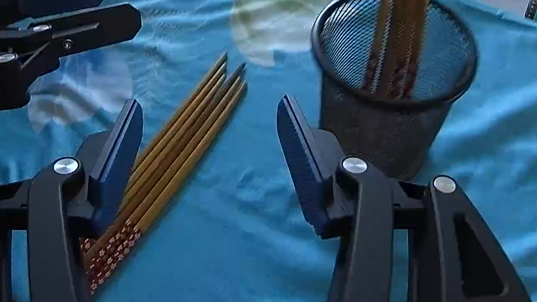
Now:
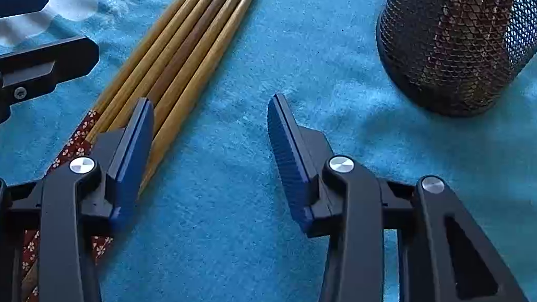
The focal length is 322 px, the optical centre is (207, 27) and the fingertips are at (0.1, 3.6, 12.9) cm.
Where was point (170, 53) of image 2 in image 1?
[175, 142]
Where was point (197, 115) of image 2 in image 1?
[187, 183]
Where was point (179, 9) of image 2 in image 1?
[185, 110]
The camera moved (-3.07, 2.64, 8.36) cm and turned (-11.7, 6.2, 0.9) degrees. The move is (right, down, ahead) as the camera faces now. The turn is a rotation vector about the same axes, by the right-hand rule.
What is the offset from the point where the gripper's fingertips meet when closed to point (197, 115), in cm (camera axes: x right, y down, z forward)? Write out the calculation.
Match in image 1: (187, 183)
Lens distortion: large, but it mostly cancels out here
Corrected for the turn = (187, 183) rotated by (11.7, -6.2, -0.9) degrees = (156, 110)
Disparity in x = 156 - 197 = -41 px
Pixels from centre = 156 - 207 = -51 px
Depth = (focal length · move right - pixels from centre · move ahead) / disparity = (322 · (-3.07) - (-51) · 8.36) / (-41) = (-988.54 - (-426.36)) / (-41) = -562.18 / (-41) = 13.7 cm
Right of the camera ≈ -0.5 cm
Down from the camera ≈ 3.9 cm
Offset = (right, down, depth) - fingertips = (-0.5, 3.9, 13.7) - (0.1, 3.6, 12.9) = (-0.6, 0.3, 0.8) cm
Would the fingertips close on that exact spot? maybe
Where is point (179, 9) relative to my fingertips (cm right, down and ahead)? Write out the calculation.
Match in image 1: (185, 110)
Lens distortion: too large to triangulate
Depth by eye ≈ 17.7 cm
Right of the camera = (x - centre x) · depth / focal length = (179 - 207) · 17.7 / 322 = -1.5 cm
Down from the camera = (y - centre y) · depth / focal length = (9 - 27) · 17.7 / 322 = -1.0 cm
Offset = (right, down, depth) - fingertips = (-1.5, -1.0, 17.7) - (0.1, 3.6, 12.9) = (-1.6, -4.6, 4.8) cm
Would the fingertips close on that exact spot? no
